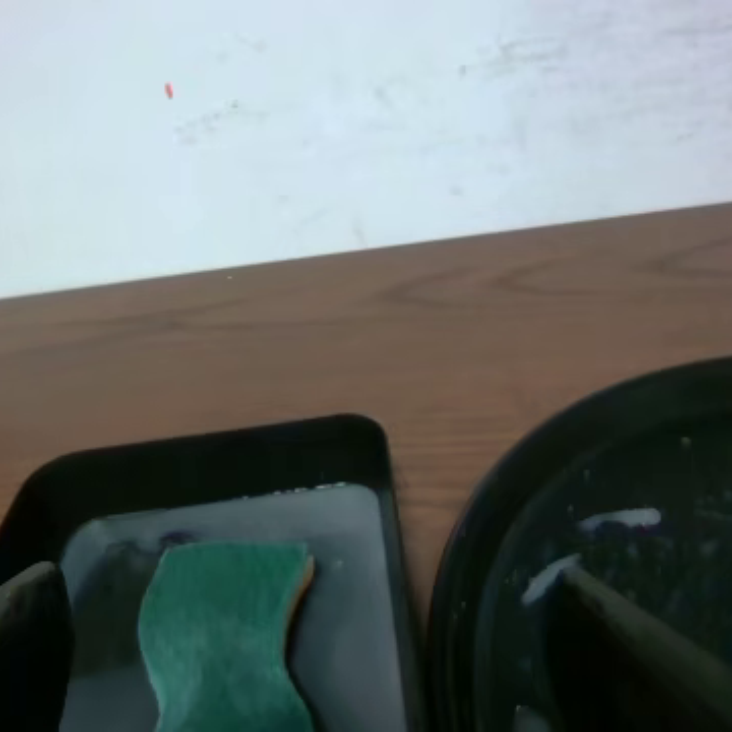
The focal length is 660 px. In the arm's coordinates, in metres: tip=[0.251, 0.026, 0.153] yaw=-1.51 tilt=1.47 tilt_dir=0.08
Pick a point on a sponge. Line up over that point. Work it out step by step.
Sponge: at (228, 631)
Going straight down, the gripper lands: below the picture
Error right in the picture ≈ -0.053 m
Error up in the picture ≈ 0.097 m
Picture right, in the arm's axes = (cos(yaw), sin(yaw)) = (cos(-1.51), sin(-1.51)) = (0.061, -0.998)
Picture up, in the arm's axes = (-sin(yaw), cos(yaw)) = (0.998, 0.061)
Move = error right × picture right + error up × picture up = -0.053 × (0.061, -0.998) + 0.097 × (0.998, 0.061) = (0.094, 0.059) m
Target = tip + move = (0.251, 0.026) + (0.094, 0.059) = (0.345, 0.085) m
Length of the move = √(0.094² + 0.059²) = 0.111 m
Lined up to begin with (within 0.02 m)? 0.111 ≥ 0.02, so no
